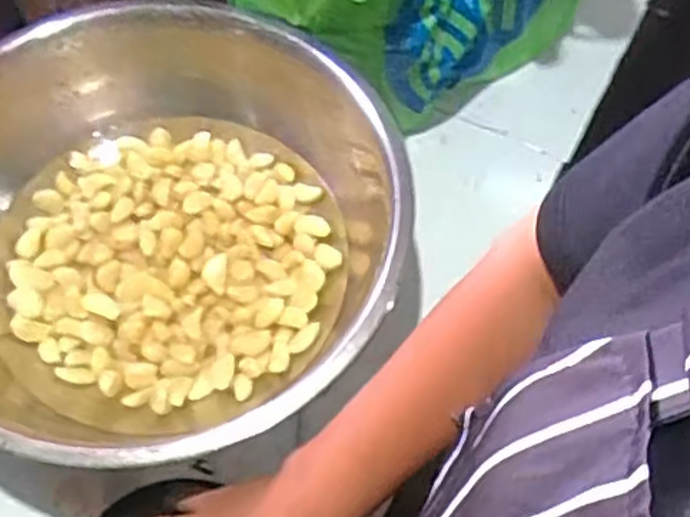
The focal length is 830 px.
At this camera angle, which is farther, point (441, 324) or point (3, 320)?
point (3, 320)

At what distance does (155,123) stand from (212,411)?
0.24m

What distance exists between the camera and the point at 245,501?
1.578ft

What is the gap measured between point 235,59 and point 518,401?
1.514 ft

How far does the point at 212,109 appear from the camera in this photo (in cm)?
67.1

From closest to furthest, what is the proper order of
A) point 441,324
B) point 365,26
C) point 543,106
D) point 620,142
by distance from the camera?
point 620,142
point 441,324
point 365,26
point 543,106

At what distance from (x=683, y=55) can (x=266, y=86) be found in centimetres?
43.8

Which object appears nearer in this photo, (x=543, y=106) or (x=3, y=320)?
(x=3, y=320)

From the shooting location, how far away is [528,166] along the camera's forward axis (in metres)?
0.72

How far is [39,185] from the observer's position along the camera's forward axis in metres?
0.67

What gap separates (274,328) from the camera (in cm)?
61.1

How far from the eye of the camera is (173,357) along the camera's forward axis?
0.61m

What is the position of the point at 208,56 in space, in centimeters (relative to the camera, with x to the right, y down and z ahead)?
(-10.2, -15.0, 64.5)

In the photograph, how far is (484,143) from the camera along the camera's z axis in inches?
28.71

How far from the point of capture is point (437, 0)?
632mm

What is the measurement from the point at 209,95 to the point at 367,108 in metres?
0.13

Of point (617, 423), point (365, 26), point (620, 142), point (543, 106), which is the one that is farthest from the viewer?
point (543, 106)

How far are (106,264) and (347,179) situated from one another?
199mm

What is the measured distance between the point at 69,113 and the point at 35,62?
0.05 m

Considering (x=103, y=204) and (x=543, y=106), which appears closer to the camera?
(x=103, y=204)

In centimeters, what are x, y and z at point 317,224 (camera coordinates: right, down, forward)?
(-2.1, -2.6, 64.9)

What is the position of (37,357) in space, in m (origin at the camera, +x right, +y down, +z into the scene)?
(-0.224, 0.073, 0.609)

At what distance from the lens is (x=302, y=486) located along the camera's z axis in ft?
1.52
